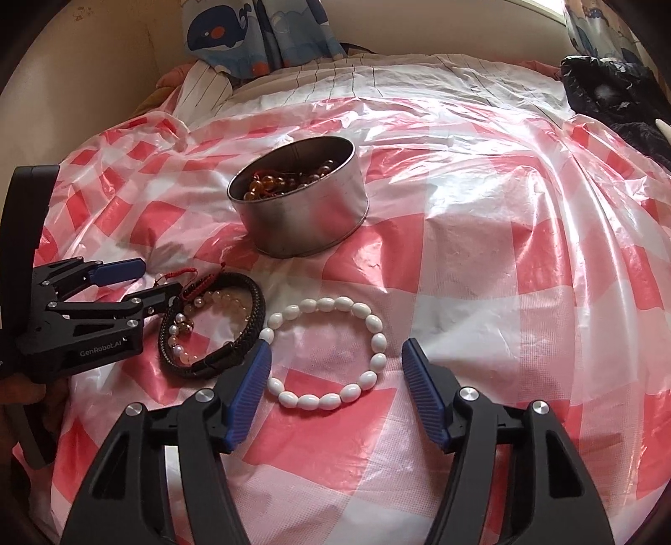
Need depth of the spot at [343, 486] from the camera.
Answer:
79 mm, roughly.
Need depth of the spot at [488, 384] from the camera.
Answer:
96 mm, roughly.
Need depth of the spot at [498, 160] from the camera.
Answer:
183 mm, roughly.
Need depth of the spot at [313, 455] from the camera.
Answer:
92 mm, roughly.
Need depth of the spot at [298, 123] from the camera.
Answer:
332 mm, roughly.
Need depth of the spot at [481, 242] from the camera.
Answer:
138 mm, roughly.
